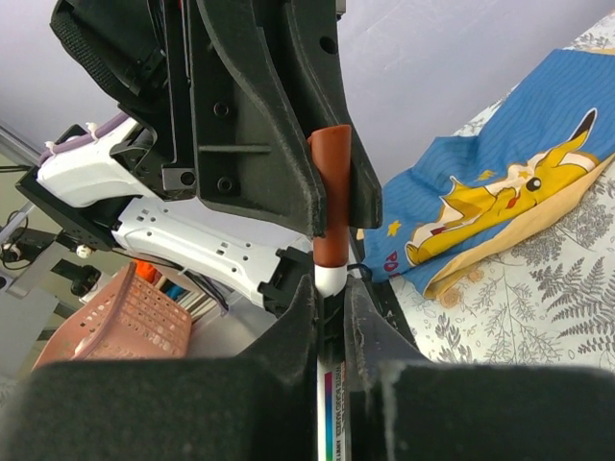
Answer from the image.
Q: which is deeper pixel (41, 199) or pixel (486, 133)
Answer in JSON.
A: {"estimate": "pixel (486, 133)"}
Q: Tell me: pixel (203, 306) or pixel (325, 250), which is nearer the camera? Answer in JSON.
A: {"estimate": "pixel (325, 250)"}
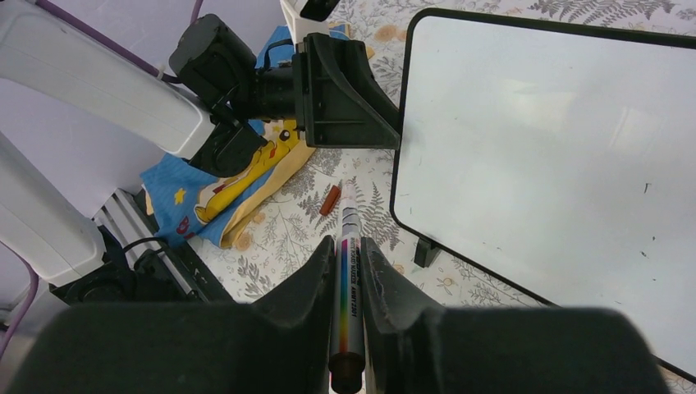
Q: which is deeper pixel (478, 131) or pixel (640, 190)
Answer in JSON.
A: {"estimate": "pixel (478, 131)"}
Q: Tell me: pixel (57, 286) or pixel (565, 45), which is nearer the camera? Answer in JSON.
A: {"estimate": "pixel (565, 45)"}
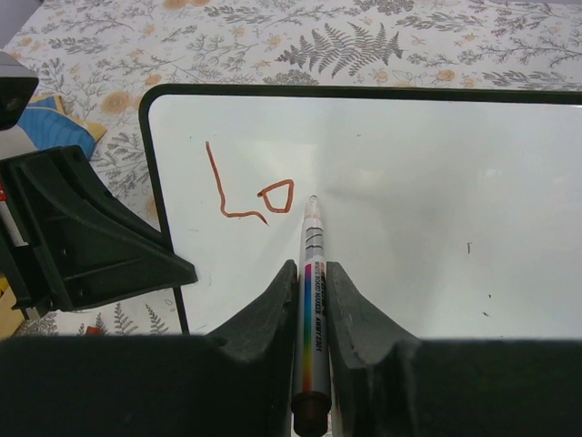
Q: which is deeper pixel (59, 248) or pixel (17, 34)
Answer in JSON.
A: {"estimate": "pixel (17, 34)"}
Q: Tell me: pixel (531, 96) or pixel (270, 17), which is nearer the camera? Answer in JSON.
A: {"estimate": "pixel (531, 96)"}
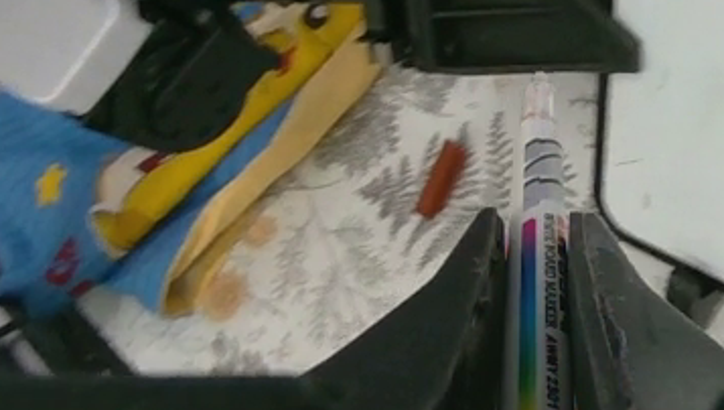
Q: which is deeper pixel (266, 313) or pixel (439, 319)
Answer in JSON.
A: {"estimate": "pixel (266, 313)"}
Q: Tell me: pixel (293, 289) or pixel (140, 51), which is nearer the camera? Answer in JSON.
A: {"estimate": "pixel (140, 51)"}
